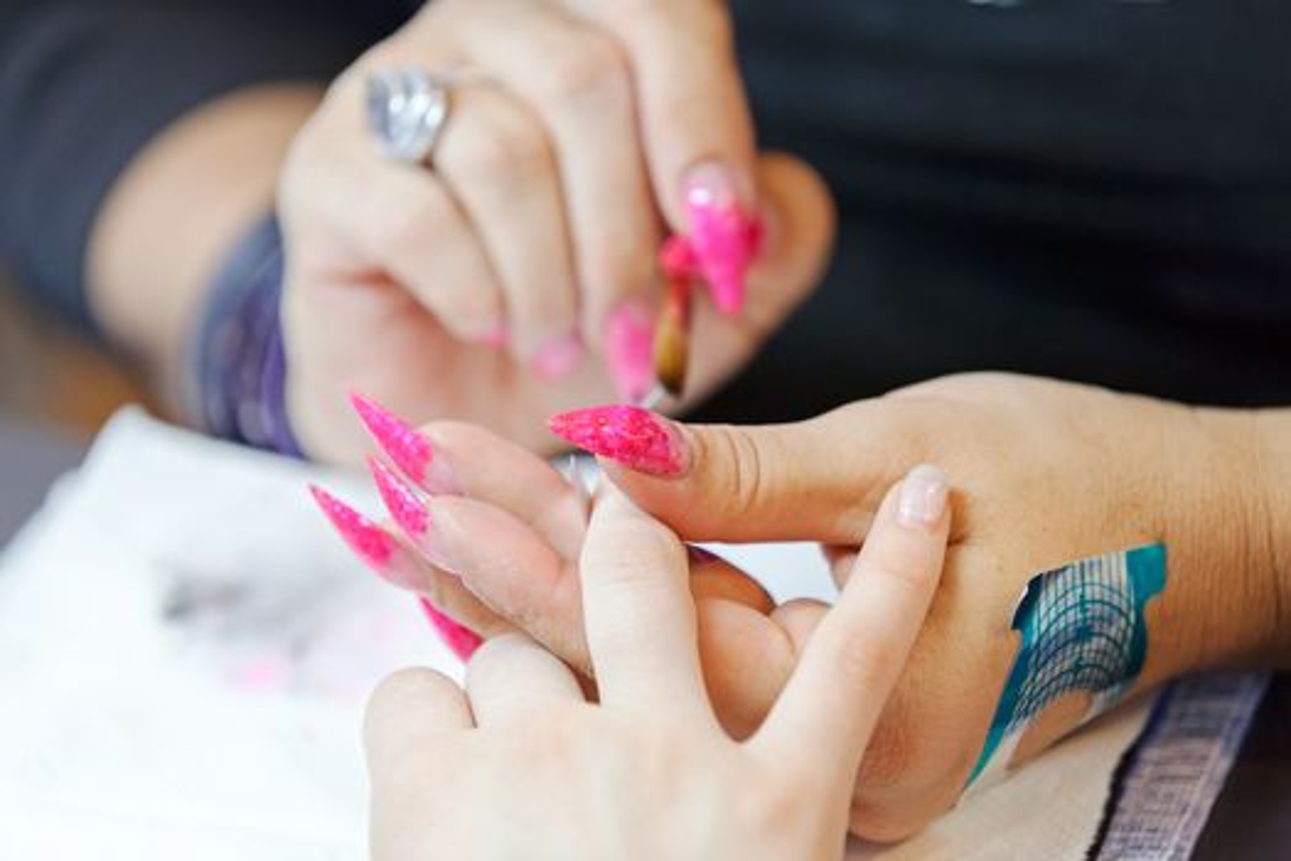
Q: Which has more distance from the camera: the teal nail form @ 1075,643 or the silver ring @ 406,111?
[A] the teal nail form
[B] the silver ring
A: B
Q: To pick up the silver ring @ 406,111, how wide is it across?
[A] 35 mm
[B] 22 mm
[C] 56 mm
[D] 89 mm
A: B
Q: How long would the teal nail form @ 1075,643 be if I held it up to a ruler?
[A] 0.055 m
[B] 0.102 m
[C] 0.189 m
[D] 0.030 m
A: A
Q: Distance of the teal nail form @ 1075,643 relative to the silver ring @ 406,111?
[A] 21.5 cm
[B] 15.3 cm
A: A
